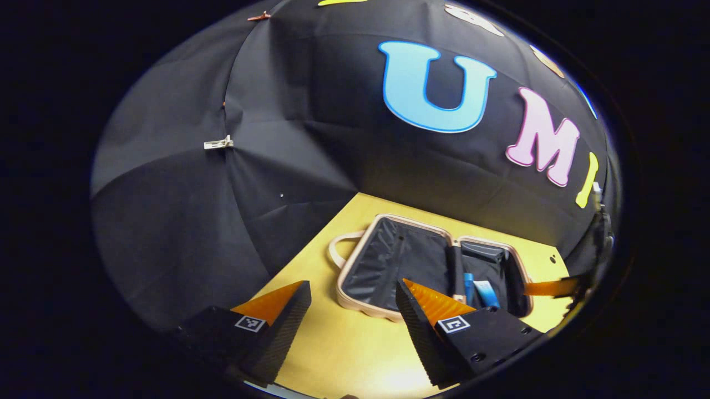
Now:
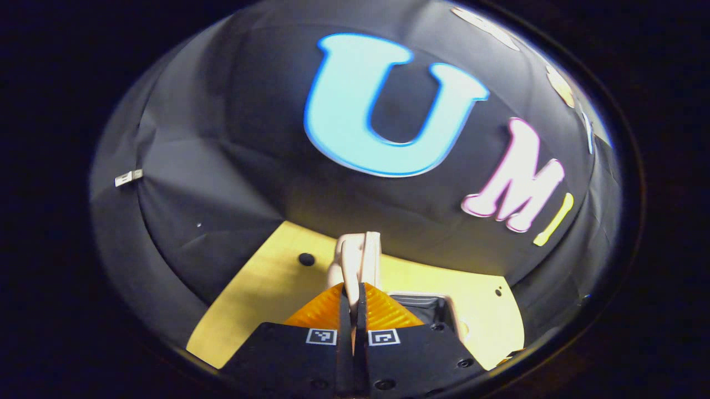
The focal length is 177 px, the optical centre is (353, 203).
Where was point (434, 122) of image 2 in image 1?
[467, 93]
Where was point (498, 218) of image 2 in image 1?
[538, 168]
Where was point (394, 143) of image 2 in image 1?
[445, 109]
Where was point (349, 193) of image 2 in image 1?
[419, 152]
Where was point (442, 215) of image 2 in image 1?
[493, 164]
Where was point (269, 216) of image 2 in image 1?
[346, 187]
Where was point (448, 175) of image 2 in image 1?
[488, 131]
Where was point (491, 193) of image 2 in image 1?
[526, 144]
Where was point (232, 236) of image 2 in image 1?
[312, 205]
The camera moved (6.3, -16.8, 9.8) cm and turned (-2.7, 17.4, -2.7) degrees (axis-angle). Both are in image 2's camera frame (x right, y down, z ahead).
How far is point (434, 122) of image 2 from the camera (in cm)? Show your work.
Match in image 1: (467, 93)
Lens distortion: too large to triangulate
Depth by eye ~ 28.3 cm
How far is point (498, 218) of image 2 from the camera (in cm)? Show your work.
Match in image 1: (538, 168)
Lens distortion: too large to triangulate
Depth by eye ~ 40.4 cm
